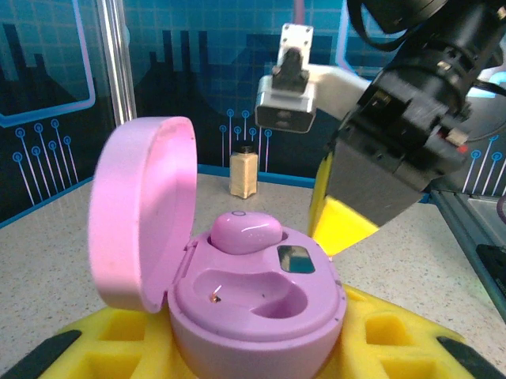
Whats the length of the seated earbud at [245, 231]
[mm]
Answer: about 20 mm
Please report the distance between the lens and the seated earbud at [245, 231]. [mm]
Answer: about 84 mm
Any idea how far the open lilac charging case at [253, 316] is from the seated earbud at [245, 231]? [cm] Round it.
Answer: about 3 cm
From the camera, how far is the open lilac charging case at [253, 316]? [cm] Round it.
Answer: about 6 cm
